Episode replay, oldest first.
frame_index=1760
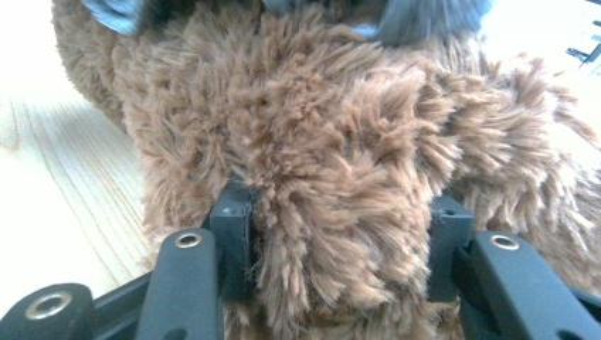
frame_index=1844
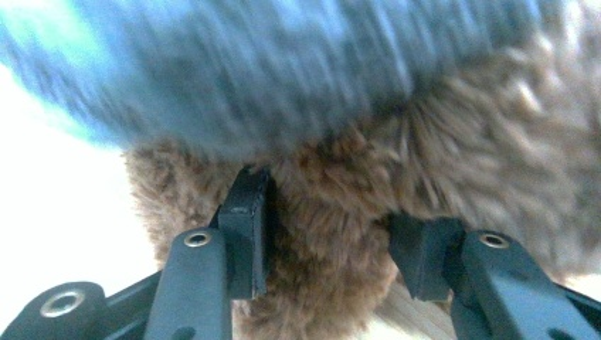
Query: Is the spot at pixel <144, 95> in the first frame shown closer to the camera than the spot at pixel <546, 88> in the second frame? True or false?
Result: False
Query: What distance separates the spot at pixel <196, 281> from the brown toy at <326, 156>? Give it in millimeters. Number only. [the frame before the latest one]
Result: 39
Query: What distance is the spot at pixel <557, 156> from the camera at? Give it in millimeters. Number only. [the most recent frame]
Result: 65
